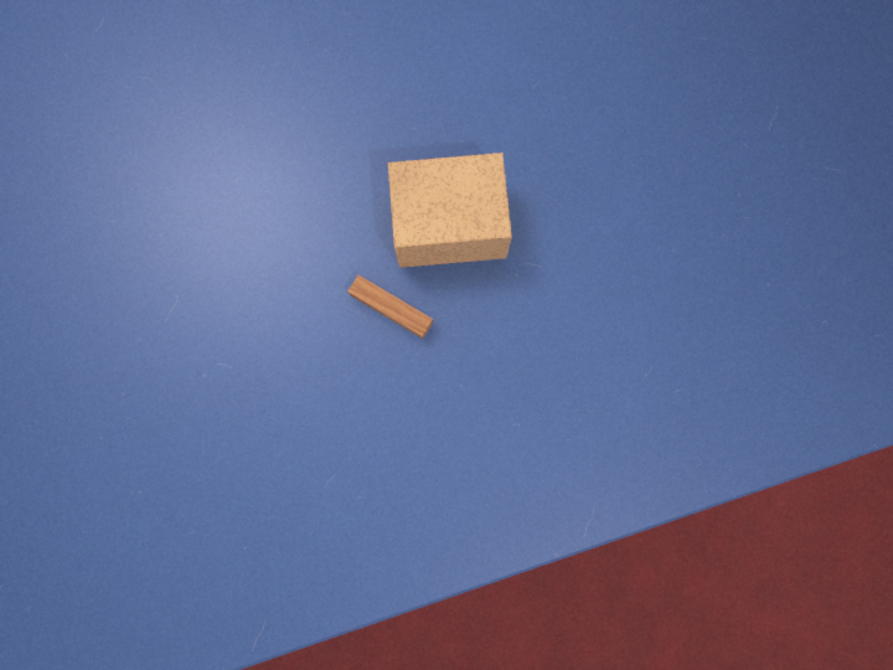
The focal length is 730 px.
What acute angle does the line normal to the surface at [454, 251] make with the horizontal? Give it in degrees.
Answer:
roughly 0°
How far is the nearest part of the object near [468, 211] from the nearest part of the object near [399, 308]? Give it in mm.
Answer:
roughly 21 millimetres
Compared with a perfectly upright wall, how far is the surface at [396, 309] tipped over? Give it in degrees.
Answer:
roughly 89°
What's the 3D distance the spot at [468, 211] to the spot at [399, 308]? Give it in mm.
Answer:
roughly 82 millimetres
